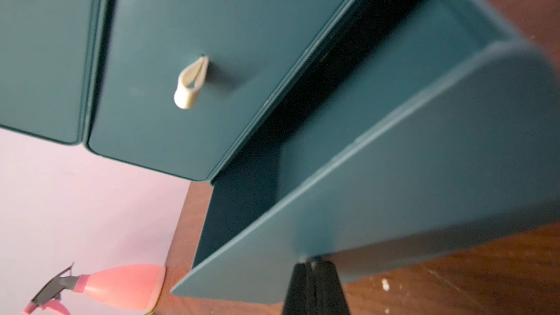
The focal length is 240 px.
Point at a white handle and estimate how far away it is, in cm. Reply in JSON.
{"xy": [193, 75], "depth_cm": 10.5}
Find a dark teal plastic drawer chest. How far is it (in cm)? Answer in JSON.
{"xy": [382, 134], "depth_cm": 4.9}
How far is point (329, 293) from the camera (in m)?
0.074
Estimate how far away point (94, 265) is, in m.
0.559
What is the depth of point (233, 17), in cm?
9.7
